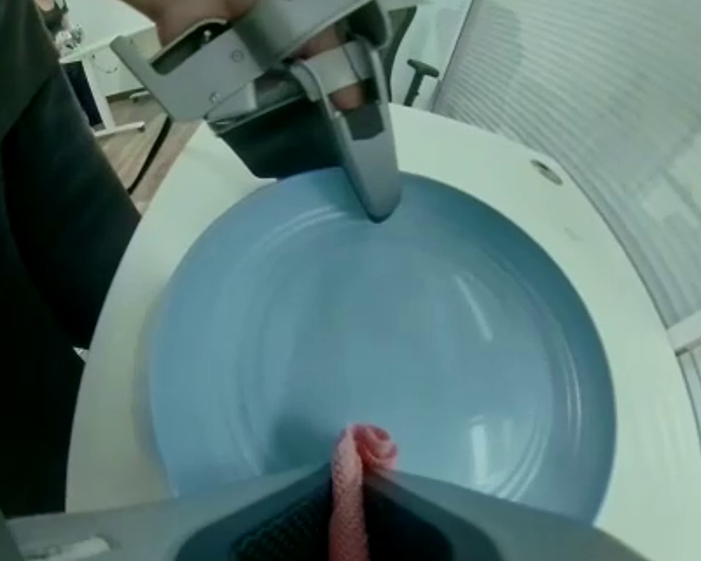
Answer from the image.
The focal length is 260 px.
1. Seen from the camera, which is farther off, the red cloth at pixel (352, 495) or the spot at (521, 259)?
The spot at (521, 259).
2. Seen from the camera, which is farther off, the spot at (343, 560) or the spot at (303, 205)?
The spot at (303, 205).
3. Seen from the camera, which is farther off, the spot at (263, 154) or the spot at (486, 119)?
The spot at (486, 119).
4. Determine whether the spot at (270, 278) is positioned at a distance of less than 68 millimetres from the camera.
Nope.
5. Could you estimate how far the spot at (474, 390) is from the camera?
131 millimetres.
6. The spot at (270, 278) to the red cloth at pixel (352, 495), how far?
113 millimetres.
